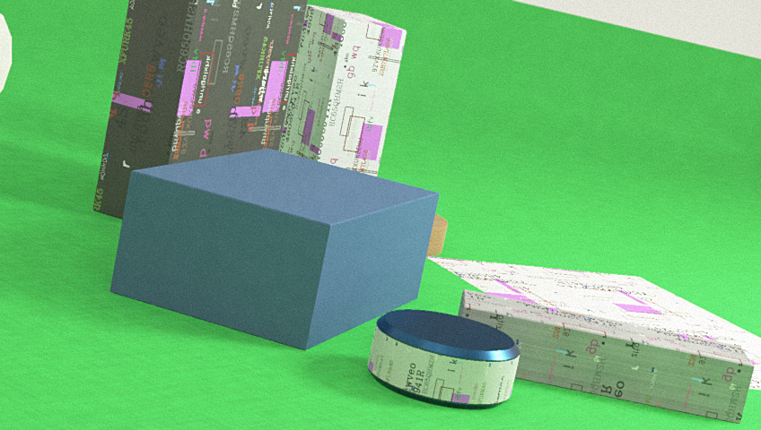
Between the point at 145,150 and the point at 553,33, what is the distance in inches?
143.77

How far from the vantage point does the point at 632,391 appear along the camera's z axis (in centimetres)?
102.8

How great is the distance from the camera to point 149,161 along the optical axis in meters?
1.23

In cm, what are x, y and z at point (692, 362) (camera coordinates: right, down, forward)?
(19.1, 9.0, 102.3)

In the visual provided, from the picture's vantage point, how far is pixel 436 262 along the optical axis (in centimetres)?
132.0

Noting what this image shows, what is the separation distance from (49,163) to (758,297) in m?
0.62

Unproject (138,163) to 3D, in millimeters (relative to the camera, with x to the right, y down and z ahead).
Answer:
(-178, -38, 1234)

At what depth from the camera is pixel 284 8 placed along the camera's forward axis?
1315 mm

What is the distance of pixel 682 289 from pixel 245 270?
0.54 meters

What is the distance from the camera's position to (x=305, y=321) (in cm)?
99.1

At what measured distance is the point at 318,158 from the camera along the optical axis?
4.633 ft

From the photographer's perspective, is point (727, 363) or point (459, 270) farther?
point (459, 270)

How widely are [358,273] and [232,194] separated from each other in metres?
0.10

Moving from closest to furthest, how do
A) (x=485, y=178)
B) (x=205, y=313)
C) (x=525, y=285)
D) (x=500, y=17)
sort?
(x=205, y=313) → (x=525, y=285) → (x=485, y=178) → (x=500, y=17)

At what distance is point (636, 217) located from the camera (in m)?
1.76

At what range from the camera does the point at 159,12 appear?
1216 mm

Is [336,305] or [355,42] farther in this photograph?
[355,42]
